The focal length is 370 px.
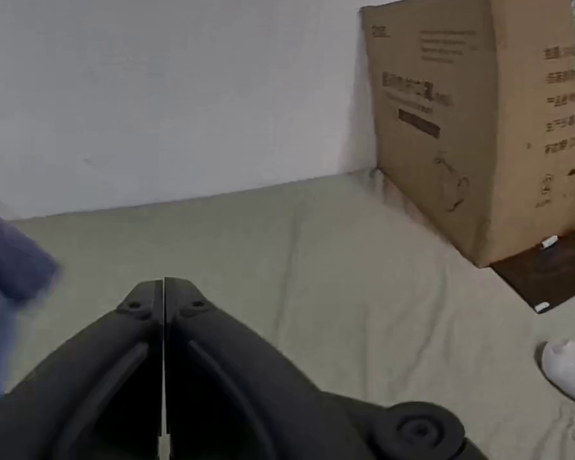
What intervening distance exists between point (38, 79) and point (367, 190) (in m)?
1.067

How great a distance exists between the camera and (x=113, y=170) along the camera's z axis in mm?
1062

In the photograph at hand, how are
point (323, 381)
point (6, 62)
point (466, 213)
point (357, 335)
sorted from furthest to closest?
point (6, 62), point (466, 213), point (357, 335), point (323, 381)

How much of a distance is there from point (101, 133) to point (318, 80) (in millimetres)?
700

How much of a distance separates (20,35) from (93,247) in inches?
28.39

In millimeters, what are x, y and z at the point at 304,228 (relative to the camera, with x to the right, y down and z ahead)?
(41, -3, 899)

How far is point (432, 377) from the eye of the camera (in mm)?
491

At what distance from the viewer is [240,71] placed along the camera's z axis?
3.263 ft

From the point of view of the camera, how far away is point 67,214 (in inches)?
42.86

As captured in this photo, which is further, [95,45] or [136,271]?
[95,45]

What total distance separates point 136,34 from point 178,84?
0.648 feet

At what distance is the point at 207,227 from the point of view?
0.948 metres

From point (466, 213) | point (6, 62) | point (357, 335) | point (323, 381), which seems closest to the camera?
point (323, 381)

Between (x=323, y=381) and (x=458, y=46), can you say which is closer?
(x=323, y=381)

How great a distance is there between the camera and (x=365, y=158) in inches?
47.12

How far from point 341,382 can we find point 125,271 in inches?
20.95

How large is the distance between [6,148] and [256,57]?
0.903 metres

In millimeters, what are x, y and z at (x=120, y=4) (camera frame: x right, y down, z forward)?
(-455, -645, 828)

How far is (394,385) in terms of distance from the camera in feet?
1.610

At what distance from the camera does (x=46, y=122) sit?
0.947 metres

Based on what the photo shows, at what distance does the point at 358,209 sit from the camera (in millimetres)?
961

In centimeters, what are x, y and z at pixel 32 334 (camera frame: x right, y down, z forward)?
(-45.7, 23.2, 57.5)

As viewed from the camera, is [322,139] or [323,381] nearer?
[323,381]
